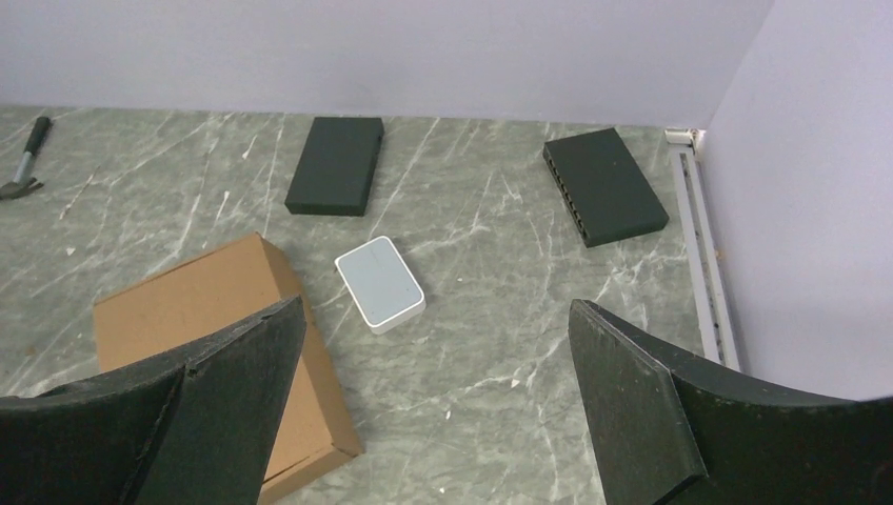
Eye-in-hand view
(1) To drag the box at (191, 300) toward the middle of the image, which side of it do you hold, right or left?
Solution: right
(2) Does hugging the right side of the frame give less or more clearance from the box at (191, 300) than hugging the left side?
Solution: more
